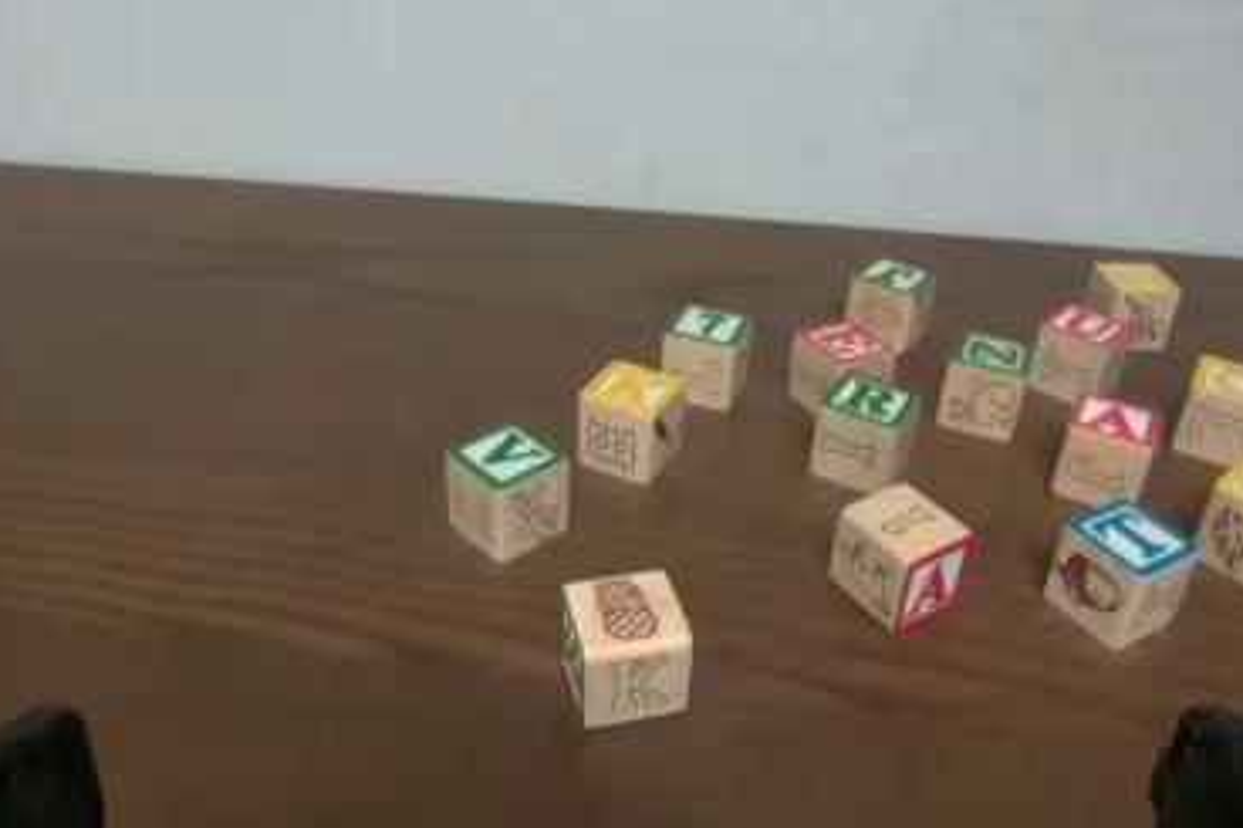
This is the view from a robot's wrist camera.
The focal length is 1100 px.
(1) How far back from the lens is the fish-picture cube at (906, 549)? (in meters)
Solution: 0.329 meters
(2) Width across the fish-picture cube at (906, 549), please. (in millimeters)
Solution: 46 millimeters
